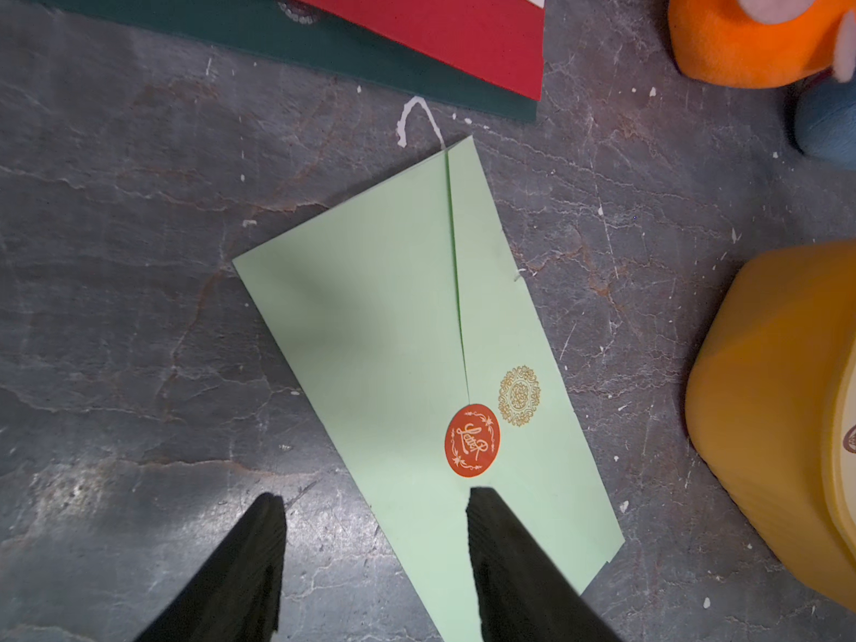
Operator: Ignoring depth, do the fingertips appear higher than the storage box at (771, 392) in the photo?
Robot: No
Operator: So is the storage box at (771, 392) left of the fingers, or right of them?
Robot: Right
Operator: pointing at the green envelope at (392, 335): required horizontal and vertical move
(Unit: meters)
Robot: 0.007 metres right, 0.012 metres up
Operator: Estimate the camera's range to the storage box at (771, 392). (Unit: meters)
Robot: About 0.179 metres
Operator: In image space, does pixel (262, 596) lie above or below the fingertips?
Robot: Below
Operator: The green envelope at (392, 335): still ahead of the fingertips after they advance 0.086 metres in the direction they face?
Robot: No
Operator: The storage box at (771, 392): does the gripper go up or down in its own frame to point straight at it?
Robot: Down
